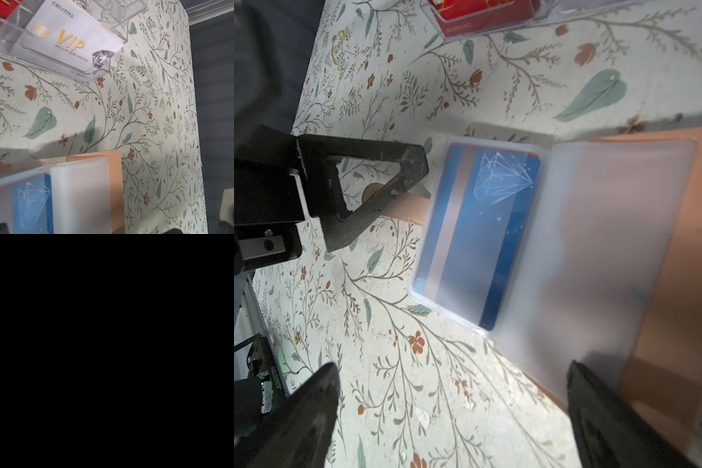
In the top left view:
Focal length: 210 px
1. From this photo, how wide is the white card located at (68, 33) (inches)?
2.1
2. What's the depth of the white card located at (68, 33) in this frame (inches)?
6.3
